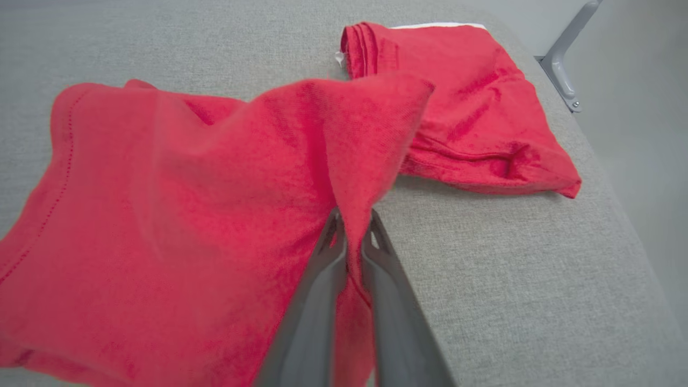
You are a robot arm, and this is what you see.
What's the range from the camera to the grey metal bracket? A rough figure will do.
approximately 711 mm
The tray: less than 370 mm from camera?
I can't see the tray here.
